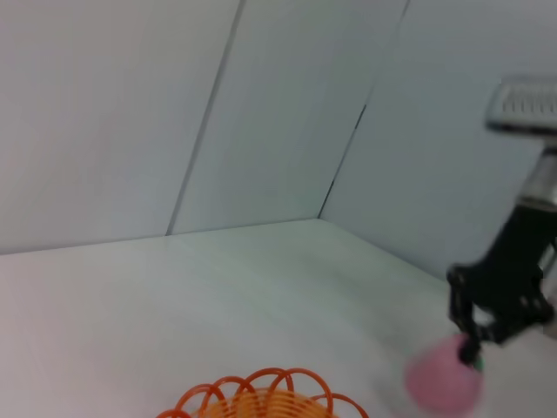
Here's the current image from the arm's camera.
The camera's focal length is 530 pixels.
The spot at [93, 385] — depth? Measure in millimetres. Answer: 350 mm
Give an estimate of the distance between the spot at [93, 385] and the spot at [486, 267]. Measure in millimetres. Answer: 287 mm
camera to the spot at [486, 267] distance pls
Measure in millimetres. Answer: 393 mm
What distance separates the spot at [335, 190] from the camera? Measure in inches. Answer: 37.4 in
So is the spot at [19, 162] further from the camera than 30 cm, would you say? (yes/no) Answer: Yes
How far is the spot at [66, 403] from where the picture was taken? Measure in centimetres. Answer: 32.7 cm
